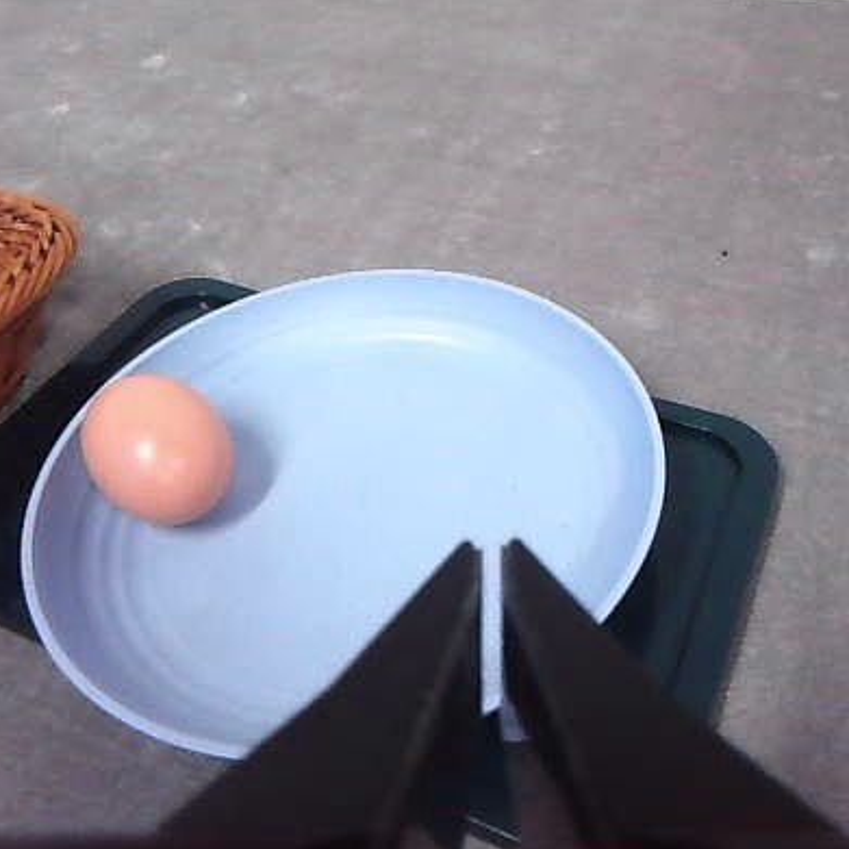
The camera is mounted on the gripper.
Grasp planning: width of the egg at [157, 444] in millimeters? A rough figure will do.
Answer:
49
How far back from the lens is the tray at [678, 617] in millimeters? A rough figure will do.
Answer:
295
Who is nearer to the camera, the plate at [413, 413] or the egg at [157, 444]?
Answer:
egg
